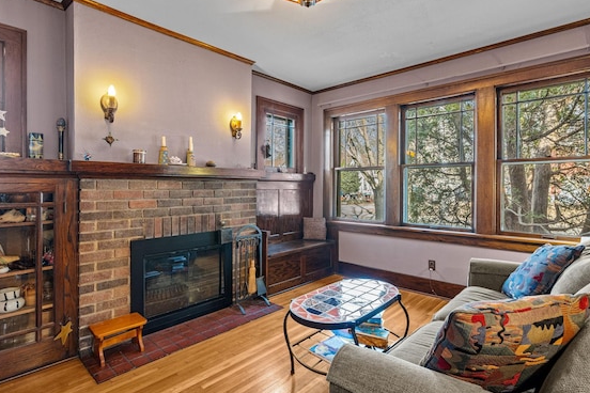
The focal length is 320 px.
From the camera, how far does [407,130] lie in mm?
4153

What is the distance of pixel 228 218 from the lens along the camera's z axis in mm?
3475

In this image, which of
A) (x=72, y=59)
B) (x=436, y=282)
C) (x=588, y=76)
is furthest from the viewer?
(x=436, y=282)

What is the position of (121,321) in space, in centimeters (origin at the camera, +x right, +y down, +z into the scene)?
(-135, 97, 252)

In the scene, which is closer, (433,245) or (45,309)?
(45,309)

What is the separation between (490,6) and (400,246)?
2661mm

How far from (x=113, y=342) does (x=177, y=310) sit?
65 cm

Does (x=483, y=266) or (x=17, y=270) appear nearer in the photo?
(x=17, y=270)

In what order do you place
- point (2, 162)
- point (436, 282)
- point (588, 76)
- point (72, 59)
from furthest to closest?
point (436, 282) > point (588, 76) > point (72, 59) > point (2, 162)

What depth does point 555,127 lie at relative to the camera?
318 centimetres

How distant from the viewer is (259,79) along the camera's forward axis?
4143 mm

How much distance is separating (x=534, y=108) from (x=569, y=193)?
0.91 m

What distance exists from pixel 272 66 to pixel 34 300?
3.25 meters

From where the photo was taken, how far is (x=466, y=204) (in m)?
3.73

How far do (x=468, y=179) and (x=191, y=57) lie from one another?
330 cm

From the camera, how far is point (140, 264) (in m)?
2.75

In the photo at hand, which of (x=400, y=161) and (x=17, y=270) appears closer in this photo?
(x=17, y=270)

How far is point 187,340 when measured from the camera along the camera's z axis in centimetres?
273

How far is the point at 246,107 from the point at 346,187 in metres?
1.93

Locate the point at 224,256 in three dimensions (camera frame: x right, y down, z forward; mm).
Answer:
(-747, 639, 3455)

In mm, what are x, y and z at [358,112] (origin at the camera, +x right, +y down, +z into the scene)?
(899, -1193, 4539)

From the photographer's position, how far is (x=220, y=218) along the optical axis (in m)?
3.38

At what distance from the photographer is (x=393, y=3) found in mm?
2525
